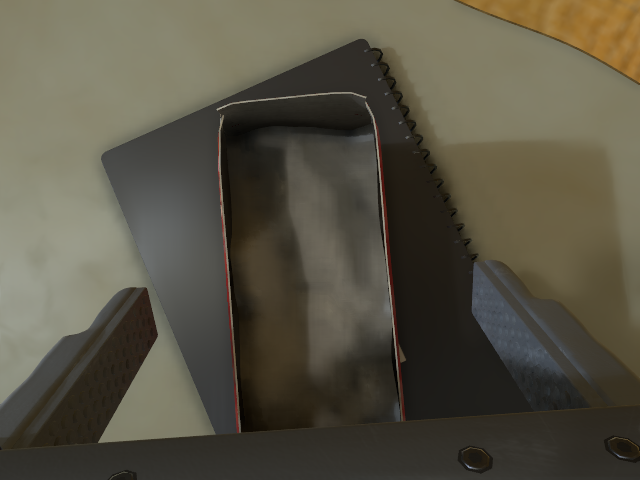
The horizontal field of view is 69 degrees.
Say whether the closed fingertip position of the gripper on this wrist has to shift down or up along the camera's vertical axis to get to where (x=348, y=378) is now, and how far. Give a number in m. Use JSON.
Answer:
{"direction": "down", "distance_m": 0.036}

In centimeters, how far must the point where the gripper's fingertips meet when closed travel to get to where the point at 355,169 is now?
6.1

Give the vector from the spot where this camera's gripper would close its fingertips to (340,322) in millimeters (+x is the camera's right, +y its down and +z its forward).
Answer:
(11, 12, 25)

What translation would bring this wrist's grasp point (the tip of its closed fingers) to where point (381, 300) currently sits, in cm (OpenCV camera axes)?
(2.8, 0.4, 2.5)

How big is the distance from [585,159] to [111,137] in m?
0.251

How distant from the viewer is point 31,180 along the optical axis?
250mm

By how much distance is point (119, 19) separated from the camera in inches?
10.04

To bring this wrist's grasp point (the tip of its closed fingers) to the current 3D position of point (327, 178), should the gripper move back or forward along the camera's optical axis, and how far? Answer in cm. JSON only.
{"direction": "forward", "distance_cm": 2.8}

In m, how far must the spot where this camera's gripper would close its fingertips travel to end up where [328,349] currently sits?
0.037

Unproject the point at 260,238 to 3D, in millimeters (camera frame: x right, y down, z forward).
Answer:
(-25, -1, 193)

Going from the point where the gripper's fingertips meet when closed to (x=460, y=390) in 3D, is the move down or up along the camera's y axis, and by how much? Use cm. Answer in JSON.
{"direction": "down", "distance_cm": 5.2}

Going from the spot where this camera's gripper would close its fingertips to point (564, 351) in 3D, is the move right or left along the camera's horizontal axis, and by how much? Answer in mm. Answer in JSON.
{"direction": "right", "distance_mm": 59}

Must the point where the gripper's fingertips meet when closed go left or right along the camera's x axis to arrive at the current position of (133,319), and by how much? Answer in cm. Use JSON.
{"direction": "left", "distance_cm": 5.6}

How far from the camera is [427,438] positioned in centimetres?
7.0

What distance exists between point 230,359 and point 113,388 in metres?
0.101

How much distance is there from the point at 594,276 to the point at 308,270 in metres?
0.153

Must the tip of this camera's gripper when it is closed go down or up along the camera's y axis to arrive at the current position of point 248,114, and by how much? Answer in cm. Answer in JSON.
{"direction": "up", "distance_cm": 6.7}

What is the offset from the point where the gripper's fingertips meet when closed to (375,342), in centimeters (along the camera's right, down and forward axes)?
(2.6, 2.1, 2.9)

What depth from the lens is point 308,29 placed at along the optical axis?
253 mm

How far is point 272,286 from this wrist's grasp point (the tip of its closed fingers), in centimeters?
3.5
